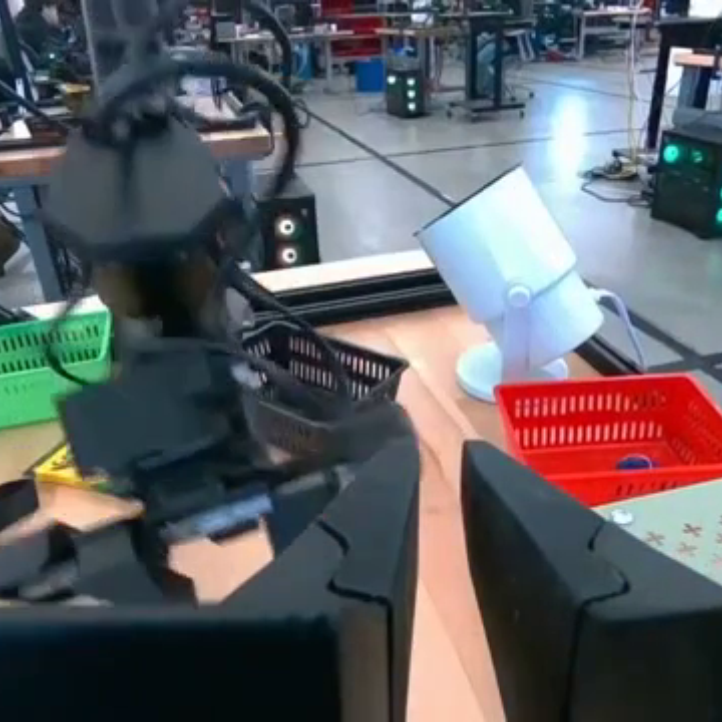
**Question:** Where does the black basket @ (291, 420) sit, left or right, with respect to the gripper? Answer in JSON.
**Answer:** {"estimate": "left"}

**Question:** how far in front of the tool tip is the black basket, along the approach
(Unit: centimetres) A rough figure will do. Answer in JSON.
**Answer:** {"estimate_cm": 34}

